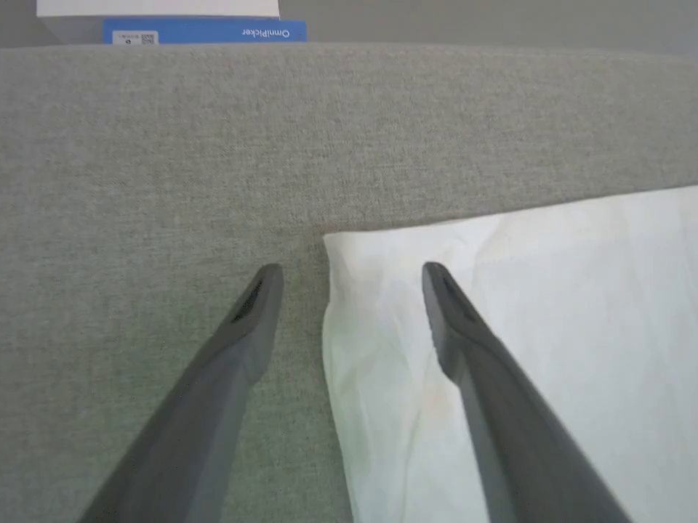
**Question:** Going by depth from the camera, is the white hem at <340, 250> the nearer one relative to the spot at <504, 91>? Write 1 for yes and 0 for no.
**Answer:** 1

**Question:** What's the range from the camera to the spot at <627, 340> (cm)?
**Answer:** 15.1 cm

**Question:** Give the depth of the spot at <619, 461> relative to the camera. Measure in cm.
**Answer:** 15.1 cm

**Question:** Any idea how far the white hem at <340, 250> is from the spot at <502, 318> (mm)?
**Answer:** 71 mm

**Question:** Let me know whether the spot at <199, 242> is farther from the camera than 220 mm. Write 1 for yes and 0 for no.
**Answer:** 0

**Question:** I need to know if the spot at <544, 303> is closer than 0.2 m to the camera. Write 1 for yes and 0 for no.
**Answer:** 1

